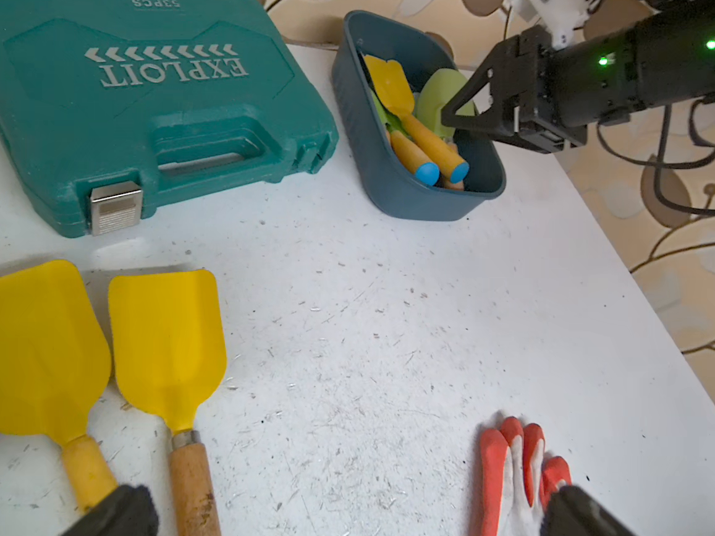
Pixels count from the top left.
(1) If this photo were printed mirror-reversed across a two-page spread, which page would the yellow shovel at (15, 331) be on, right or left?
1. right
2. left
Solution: 1
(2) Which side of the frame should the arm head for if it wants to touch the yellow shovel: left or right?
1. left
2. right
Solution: 1
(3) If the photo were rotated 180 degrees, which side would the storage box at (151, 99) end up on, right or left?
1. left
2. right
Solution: 2
